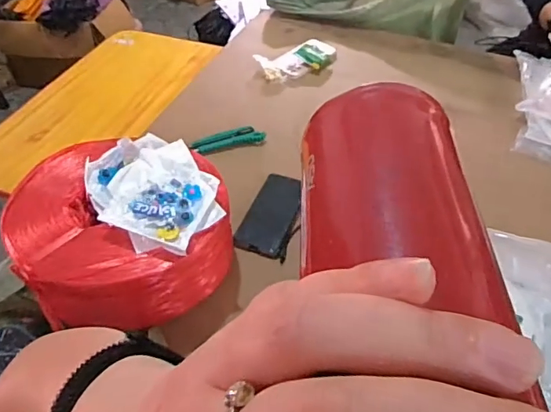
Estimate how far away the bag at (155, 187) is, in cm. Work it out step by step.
Edge pixels: (84, 183), (220, 183)
Real size ≈ 17.4 cm
Apparent size = 220 - 84 = 136 px
Focal length ≈ 480 px
Depth = focal length × real size / apparent size = 480 × 17.4 / 136 = 61.4 cm
